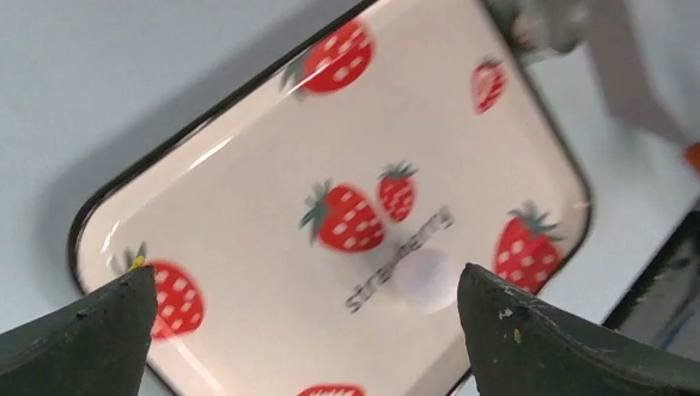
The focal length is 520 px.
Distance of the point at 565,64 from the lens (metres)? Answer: roughly 0.467 metres
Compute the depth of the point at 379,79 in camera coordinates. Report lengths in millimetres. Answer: roughly 376 millimetres
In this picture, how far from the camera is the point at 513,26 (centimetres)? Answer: roughly 42.2 centimetres
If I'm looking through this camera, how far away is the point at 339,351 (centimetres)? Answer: roughly 35.5 centimetres
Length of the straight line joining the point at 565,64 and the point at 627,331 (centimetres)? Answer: roughly 25.5 centimetres
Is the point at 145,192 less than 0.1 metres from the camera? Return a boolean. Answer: false
